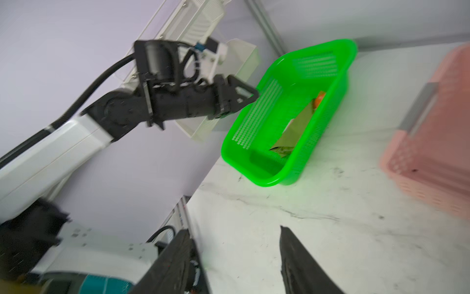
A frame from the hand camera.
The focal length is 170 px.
[request] With pixel columns counted from the left edge, is the green tray near (311, 69)'s column minus the centre column positive or negative?
[reply] positive
[request] To tow the green tray near (311, 69) toward the nearer side edge of the picture, do you pull it left?
[reply] no
